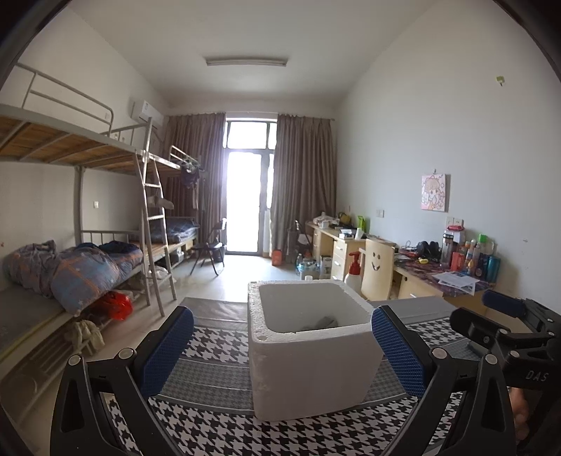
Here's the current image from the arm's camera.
what depth is the surface at (x=326, y=378) at
Use cm. Just the number.
22.2
What's the camera's distance to the surface at (x=281, y=64)? Use cm. Just the number.
222.6
Compute the depth of the surface at (x=184, y=357) in camera coordinates. Use cm. Just the number.
34.9
Between the surface at (x=447, y=266) and the surface at (x=326, y=378), how far is it? Use cm. Just the number.
133.6
Quick one: depth of the surface at (x=310, y=317)? Use cm. Just the number.
37.2
Where along the depth axis is the surface at (x=285, y=102), counting from the camera? Use cm. Just the number.
347.2
Distance from camera: which is greater, the surface at (x=247, y=385) or the surface at (x=447, y=266)?
surface at (x=447, y=266)
